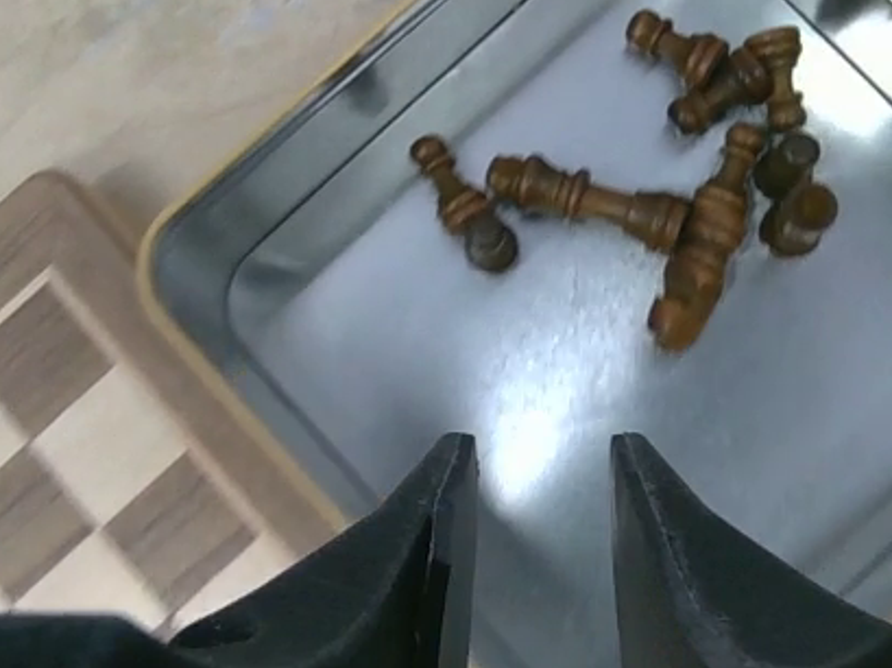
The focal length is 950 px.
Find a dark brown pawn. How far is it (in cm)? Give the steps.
Location: (467, 215)
Edge pixels: (414, 145), (505, 267)
Apparent size = sqrt((505 - 414)^2 + (267 - 145)^2) = 152 px
Actual size: about 4.2 cm
Depth = focal length * actual size / apparent size = 950 * 4.2 / 152 = 26.2 cm
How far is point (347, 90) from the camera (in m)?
0.234
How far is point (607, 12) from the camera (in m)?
0.273
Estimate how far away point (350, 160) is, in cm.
27.2
